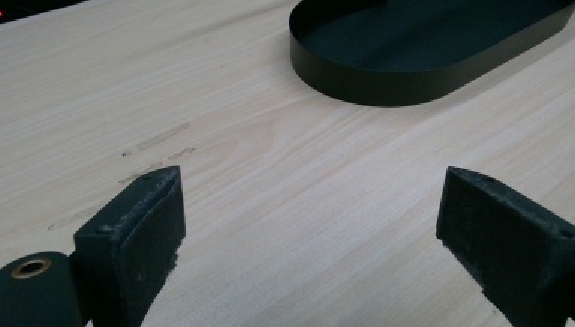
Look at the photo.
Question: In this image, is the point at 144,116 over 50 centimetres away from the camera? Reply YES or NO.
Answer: NO

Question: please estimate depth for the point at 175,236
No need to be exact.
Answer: About 9 centimetres.

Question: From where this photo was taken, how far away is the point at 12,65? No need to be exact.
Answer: I'd estimate 32 centimetres.

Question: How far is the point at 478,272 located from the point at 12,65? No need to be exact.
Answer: My estimate is 42 centimetres.

